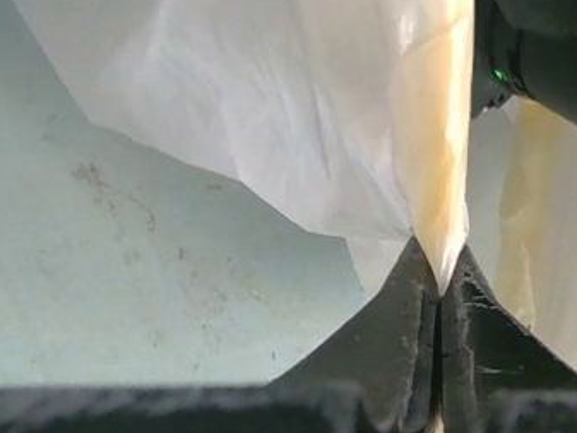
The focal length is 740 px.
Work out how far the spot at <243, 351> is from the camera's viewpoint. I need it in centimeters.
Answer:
35.0 cm
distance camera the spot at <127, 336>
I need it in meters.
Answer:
0.332 m
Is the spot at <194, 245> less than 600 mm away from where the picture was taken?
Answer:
yes
